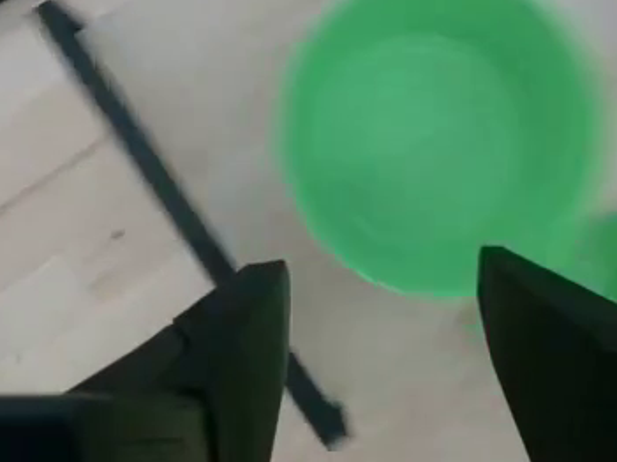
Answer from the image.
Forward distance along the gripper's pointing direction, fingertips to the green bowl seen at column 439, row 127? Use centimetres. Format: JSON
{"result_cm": 14.9}
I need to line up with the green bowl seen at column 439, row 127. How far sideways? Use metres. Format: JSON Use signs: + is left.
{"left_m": -0.040}
